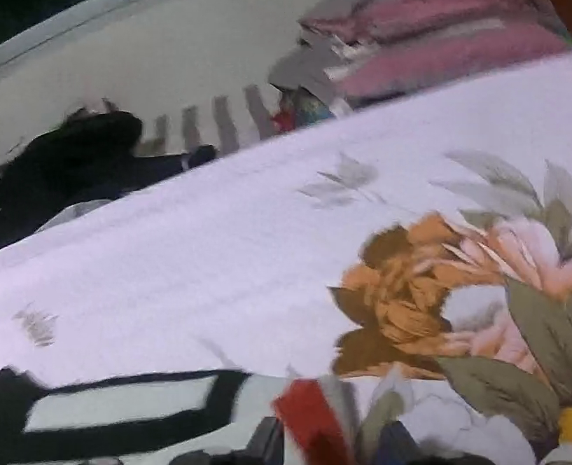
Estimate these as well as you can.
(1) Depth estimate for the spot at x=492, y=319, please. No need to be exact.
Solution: About 21 cm.
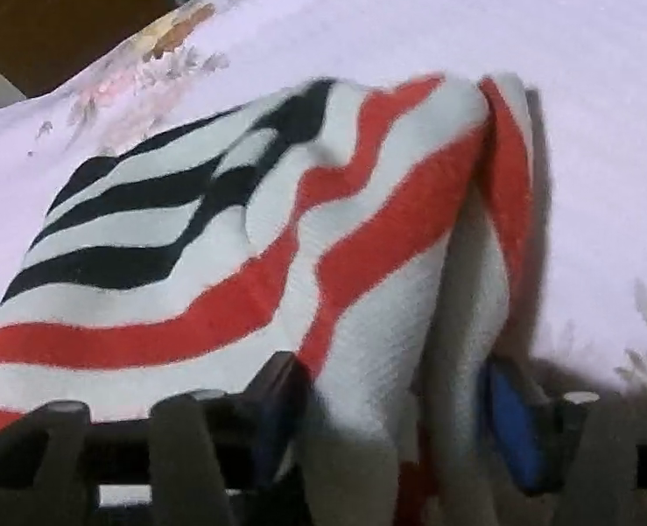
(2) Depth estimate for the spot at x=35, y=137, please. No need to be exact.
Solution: About 50 cm.
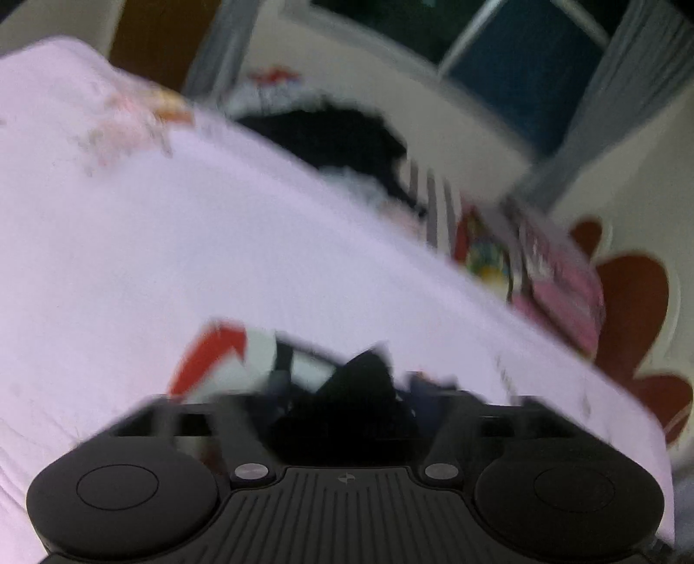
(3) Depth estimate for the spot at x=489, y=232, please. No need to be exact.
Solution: About 111 cm.
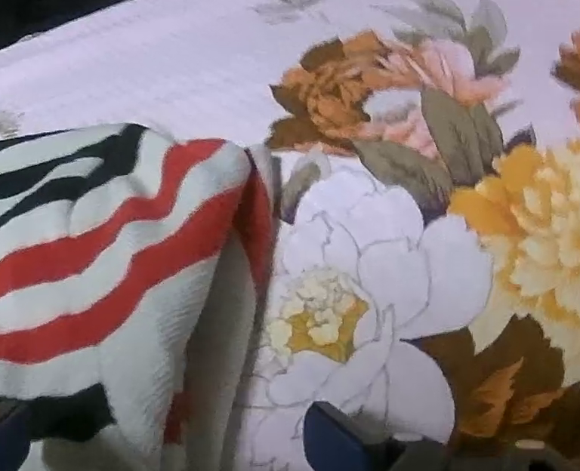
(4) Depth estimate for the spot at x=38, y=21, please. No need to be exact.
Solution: About 104 cm.
